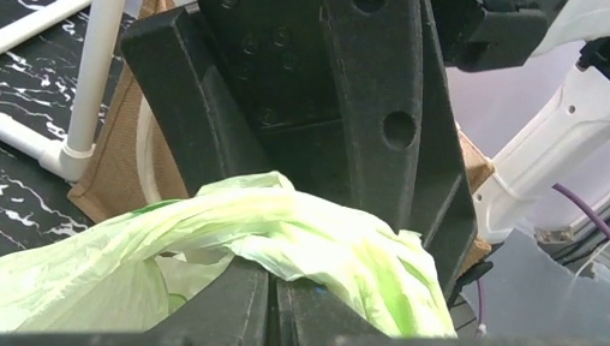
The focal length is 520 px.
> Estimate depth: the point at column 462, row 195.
Depth: 0.167 m.
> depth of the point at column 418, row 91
Somewhere near 0.128 m.
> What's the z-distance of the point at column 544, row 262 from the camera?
I'd estimate 0.834 m.
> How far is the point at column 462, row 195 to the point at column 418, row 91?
About 0.052 m apart.
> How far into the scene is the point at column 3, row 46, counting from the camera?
The camera is 0.631 m from the point at column 3, row 46.
